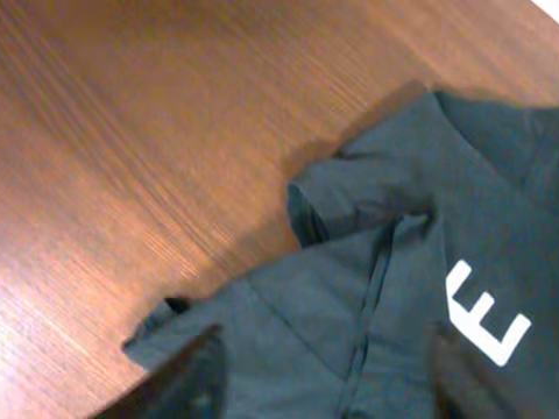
Does reaching the fabric at 481,272 mean moving the hand left or right? right
Along the line the hand is pointing, how far ahead of the fingertips does the fabric at 481,272 lie, in m? 0.197 m
